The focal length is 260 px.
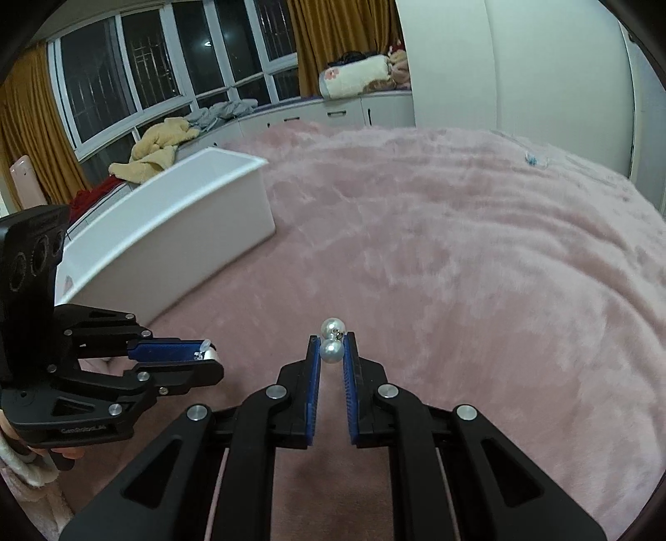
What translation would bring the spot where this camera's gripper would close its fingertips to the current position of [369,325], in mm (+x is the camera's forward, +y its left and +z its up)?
(68, -27, -1)

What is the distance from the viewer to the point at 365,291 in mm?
221

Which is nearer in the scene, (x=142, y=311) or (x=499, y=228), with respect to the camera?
(x=142, y=311)

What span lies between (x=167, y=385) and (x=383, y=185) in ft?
1.145

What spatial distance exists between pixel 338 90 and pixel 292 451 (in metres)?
1.639

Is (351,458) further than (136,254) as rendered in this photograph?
No

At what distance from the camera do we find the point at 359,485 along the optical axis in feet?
0.384

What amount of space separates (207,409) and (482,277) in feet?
0.746

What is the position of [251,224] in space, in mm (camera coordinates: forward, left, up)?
(280, 93, 61)

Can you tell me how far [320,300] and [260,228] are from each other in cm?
13.1

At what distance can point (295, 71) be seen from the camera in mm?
1771

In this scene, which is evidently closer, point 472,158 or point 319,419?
point 319,419

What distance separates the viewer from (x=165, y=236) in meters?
0.205

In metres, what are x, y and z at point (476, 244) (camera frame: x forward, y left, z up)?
(0.236, -0.150, 0.034)

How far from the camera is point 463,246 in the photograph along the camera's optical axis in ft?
0.778

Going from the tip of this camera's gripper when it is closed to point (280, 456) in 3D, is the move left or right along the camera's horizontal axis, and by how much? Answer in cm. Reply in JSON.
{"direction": "left", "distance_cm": 3.6}

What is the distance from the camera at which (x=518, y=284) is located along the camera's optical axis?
7.37 inches

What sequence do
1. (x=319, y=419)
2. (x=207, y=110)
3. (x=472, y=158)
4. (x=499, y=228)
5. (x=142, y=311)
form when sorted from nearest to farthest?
(x=319, y=419)
(x=142, y=311)
(x=499, y=228)
(x=472, y=158)
(x=207, y=110)

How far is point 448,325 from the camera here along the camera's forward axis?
0.181 meters

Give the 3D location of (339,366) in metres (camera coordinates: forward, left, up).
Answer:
(0.178, -0.005, -0.064)

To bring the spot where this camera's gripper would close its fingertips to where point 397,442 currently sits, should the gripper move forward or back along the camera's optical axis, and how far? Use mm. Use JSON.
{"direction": "back", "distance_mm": 70}

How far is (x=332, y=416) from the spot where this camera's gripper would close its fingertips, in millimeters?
62

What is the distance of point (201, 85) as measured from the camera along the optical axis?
5.873 ft

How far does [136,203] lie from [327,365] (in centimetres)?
34.2

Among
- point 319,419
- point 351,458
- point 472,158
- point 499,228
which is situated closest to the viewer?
point 351,458

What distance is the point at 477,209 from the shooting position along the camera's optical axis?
275mm

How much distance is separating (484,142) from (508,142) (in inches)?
2.76
